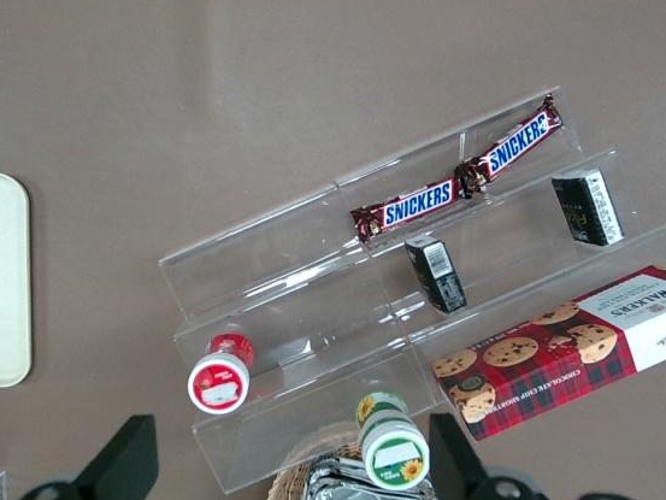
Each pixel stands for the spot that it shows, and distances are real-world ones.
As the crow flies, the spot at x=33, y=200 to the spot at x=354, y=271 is 38.5 cm.
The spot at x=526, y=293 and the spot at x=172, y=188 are 40.7 cm apart.
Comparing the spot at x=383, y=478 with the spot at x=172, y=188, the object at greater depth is the spot at x=172, y=188.
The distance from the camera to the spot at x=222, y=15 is 54.6 cm.
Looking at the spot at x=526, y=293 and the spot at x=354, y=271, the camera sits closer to the spot at x=526, y=293.
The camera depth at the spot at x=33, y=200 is 55.5 cm.
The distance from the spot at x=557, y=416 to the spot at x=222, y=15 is 64.4 cm.
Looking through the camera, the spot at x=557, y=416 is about 62.7 cm away.
